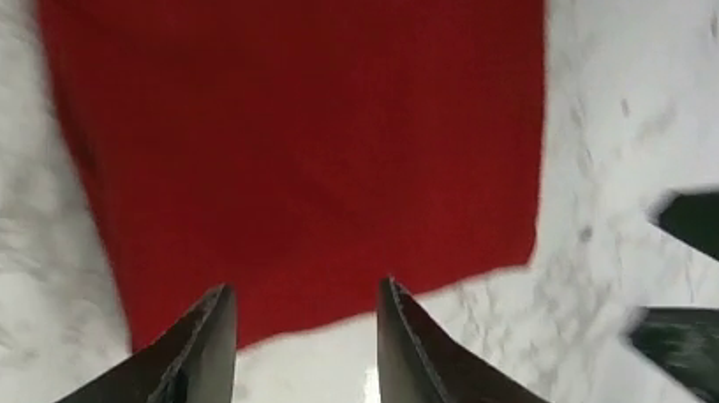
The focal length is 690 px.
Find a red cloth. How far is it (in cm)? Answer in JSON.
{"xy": [295, 53], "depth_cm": 29.6}
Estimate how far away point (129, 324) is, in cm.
30.9
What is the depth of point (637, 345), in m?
0.20
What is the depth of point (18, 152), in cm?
28.4
